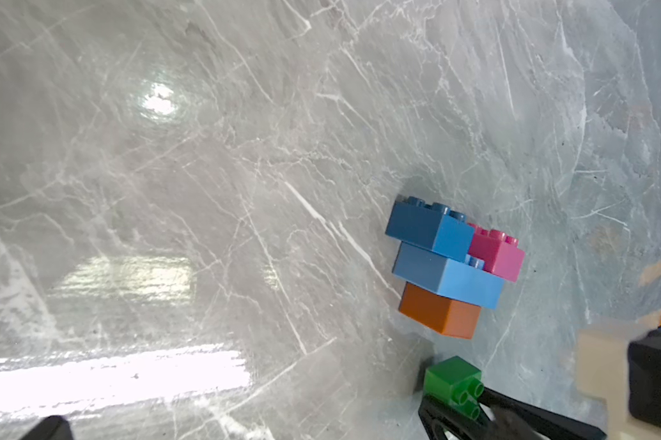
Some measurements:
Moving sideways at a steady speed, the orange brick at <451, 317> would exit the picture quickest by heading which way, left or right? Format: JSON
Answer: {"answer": "right"}
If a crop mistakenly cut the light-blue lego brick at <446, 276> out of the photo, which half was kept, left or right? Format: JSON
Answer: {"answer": "left"}
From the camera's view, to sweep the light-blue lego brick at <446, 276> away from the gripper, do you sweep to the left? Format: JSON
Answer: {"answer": "no"}
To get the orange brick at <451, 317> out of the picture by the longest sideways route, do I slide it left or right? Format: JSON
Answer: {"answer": "left"}
